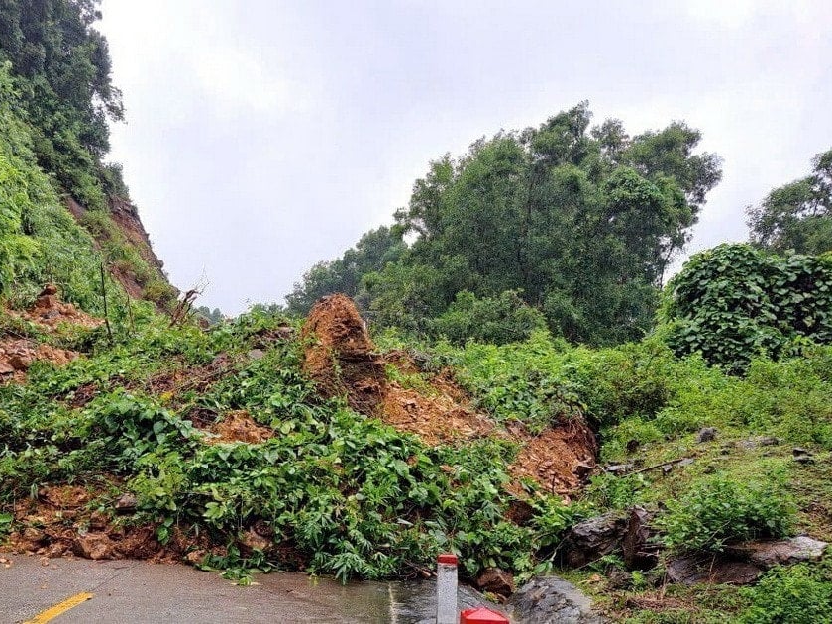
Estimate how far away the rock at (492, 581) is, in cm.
471.9
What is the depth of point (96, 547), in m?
4.645
